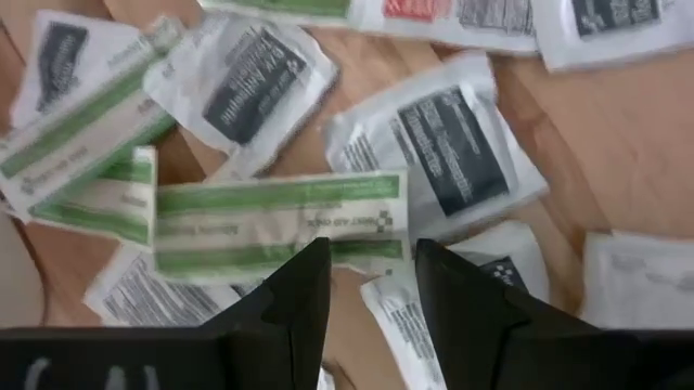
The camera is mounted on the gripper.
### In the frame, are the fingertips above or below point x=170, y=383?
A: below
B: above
B

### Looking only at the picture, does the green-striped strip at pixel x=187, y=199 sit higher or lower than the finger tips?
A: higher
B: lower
A

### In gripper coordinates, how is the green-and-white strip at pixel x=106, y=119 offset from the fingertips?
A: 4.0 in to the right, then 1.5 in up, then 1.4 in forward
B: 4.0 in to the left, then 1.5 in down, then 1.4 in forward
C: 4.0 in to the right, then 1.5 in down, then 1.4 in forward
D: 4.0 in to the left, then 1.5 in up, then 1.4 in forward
D

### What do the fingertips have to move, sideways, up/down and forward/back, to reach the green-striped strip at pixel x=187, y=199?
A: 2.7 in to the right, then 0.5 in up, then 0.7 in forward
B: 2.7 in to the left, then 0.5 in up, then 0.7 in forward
B

